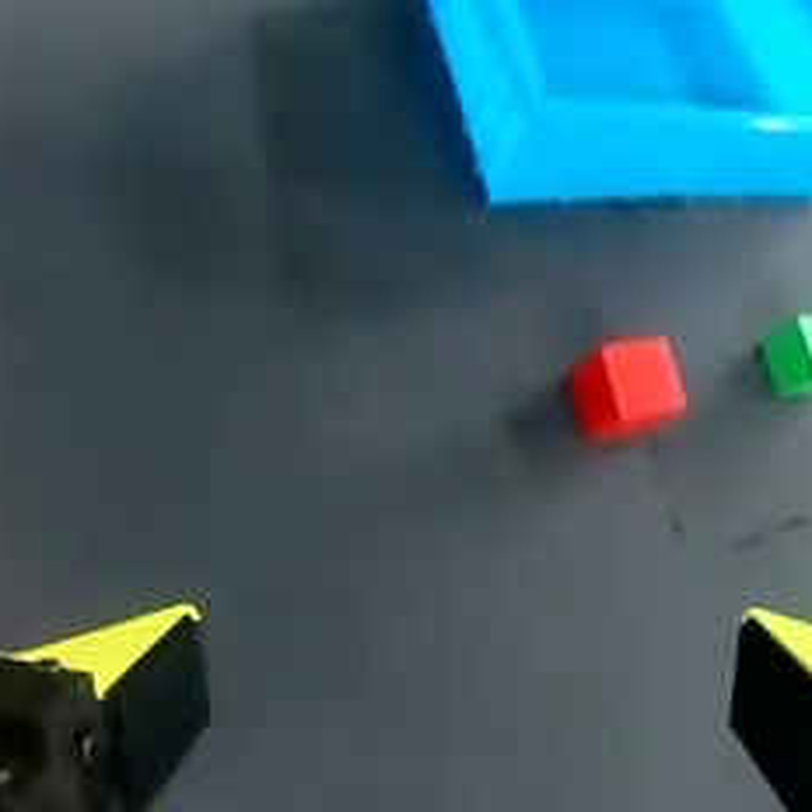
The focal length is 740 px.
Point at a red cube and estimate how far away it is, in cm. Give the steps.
Pixel: (624, 390)
Edge pixels: (575, 402), (676, 373)
Size in pixels = √((676 - 575)² + (402 - 373)²) = 105 px
Real size ≈ 4.1 cm
Distance from the camera = focal length · real size / size in pixels = 740 · 4.1 / 105 = 28.9 cm
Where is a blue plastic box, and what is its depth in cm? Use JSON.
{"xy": [638, 47], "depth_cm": 38.5}
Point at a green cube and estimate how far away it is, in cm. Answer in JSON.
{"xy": [810, 351], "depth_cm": 30.1}
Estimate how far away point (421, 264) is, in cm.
29.7
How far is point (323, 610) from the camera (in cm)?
23.4
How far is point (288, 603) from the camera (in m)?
0.23
